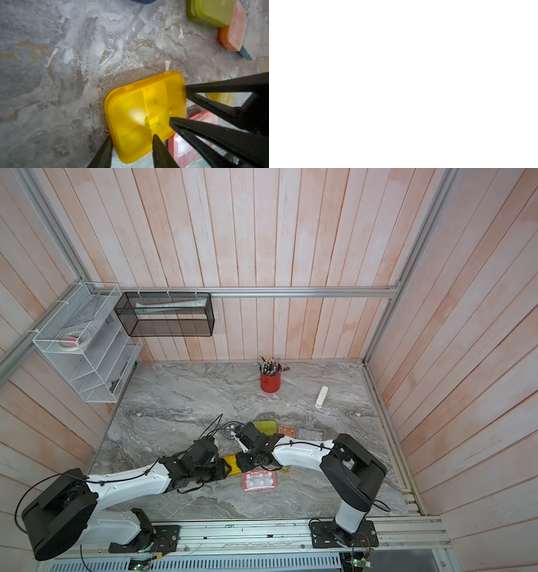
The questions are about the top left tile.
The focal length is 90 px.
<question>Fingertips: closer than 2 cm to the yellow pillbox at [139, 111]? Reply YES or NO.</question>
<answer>NO.</answer>
